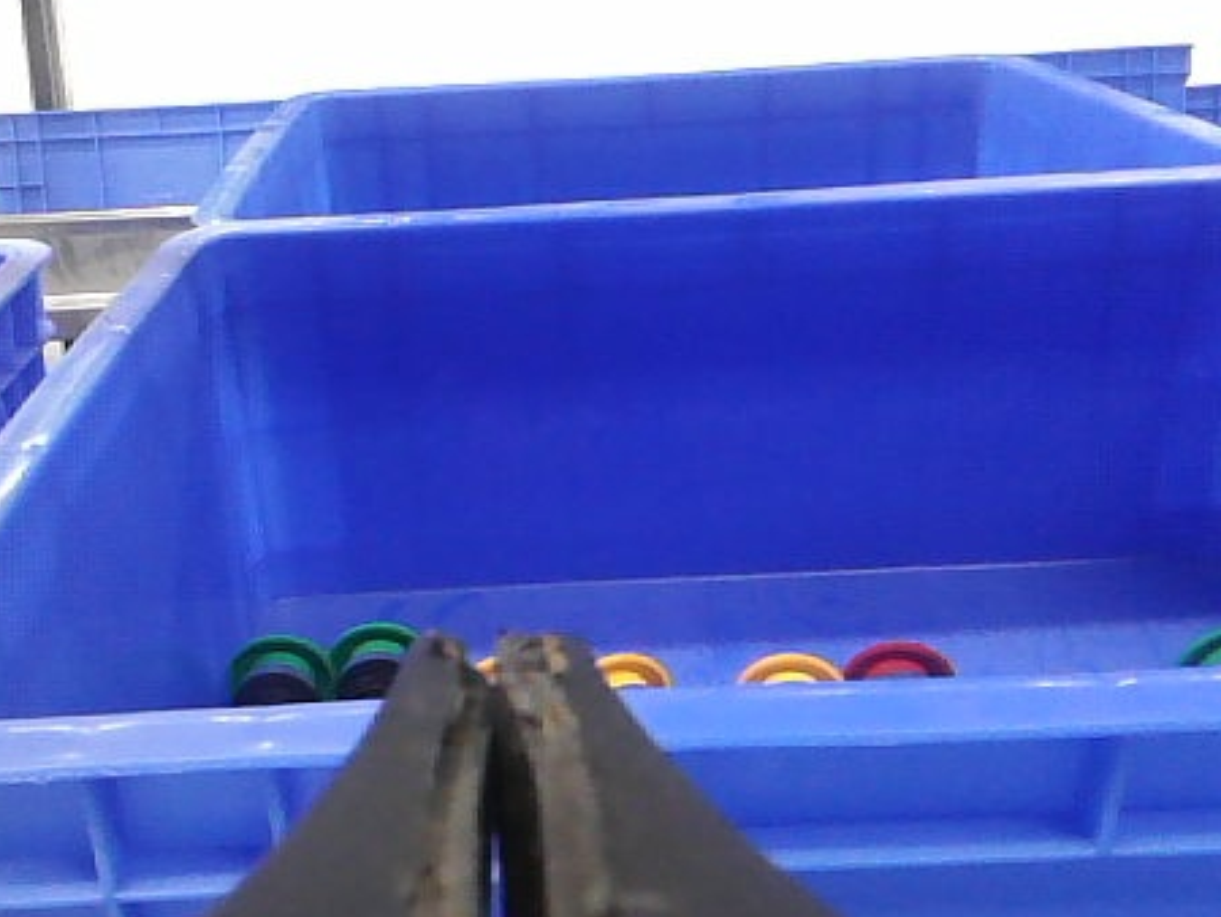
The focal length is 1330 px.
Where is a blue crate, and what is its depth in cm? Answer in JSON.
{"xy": [983, 118], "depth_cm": 78.2}
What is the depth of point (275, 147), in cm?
66.7
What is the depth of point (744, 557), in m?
0.547
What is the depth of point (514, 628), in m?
0.525
